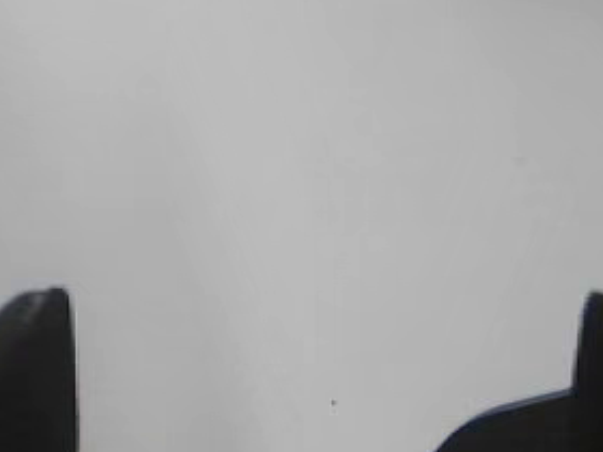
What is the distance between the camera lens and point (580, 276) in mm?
347

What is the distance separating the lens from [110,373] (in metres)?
0.32

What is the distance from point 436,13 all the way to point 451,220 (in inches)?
3.24

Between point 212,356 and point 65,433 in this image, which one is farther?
point 212,356

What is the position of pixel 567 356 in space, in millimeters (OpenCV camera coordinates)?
(83, 40, 338)

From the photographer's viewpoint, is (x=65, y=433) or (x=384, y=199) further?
(x=384, y=199)

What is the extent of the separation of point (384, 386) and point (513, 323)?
46 millimetres

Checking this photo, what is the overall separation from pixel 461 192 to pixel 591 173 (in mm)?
47

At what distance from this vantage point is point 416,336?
1.101 feet

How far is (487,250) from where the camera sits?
348 millimetres

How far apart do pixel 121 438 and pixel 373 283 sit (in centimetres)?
8.9

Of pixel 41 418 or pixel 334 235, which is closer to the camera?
pixel 41 418

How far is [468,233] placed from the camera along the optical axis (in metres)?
0.35

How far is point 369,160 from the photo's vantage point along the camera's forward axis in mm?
357

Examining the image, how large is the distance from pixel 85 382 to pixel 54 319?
0.712 ft

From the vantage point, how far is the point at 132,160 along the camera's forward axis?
350 mm

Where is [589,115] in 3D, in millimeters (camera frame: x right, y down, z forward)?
(102, -39, 372)

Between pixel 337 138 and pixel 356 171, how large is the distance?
0.044 feet

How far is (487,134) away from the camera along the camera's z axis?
1.195 feet

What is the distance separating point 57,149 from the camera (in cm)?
34.9

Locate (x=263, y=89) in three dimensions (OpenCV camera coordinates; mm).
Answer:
(-13, -47, 364)
